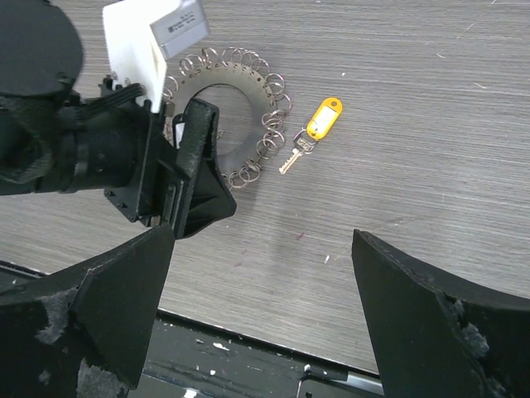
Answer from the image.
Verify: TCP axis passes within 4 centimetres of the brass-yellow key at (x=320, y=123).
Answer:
no
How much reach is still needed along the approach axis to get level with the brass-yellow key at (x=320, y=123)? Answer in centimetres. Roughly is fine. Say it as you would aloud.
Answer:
nineteen centimetres
